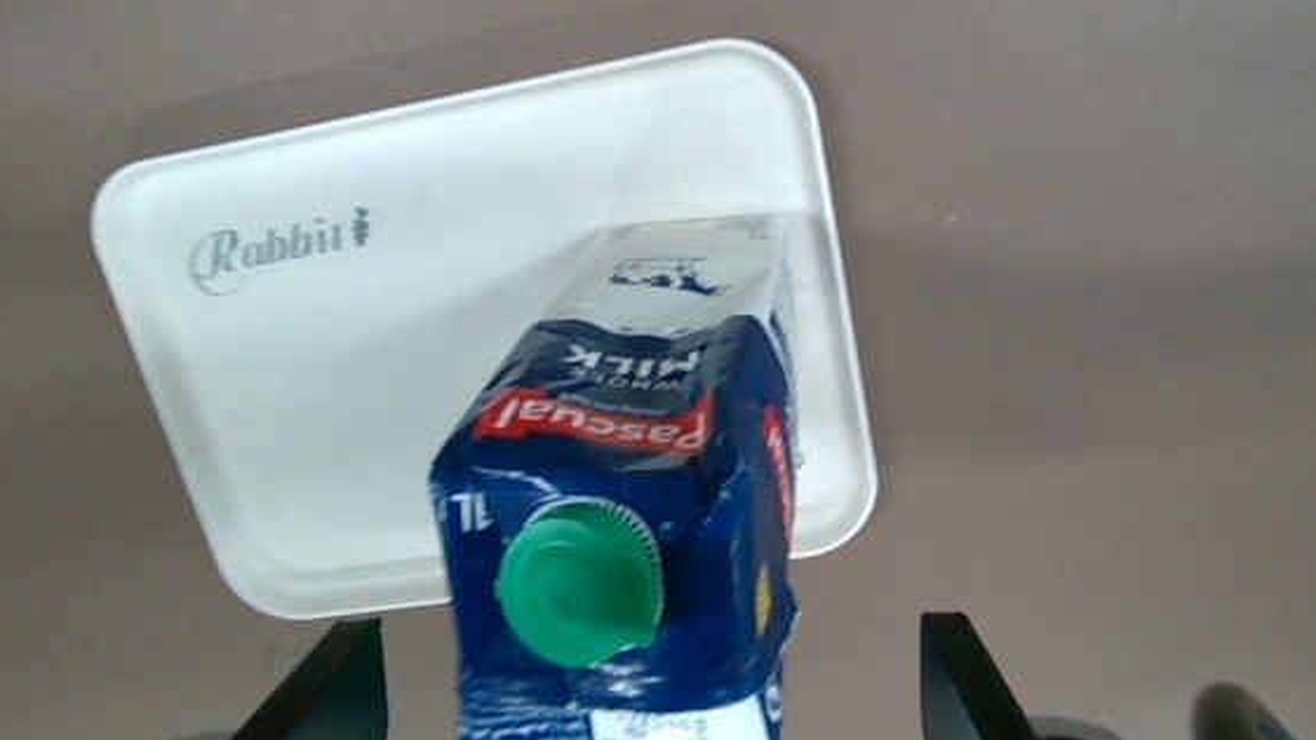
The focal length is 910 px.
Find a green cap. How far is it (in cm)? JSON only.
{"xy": [579, 576], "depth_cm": 17.9}
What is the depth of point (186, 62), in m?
0.367
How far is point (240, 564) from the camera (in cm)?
42.3
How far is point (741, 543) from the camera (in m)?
0.185
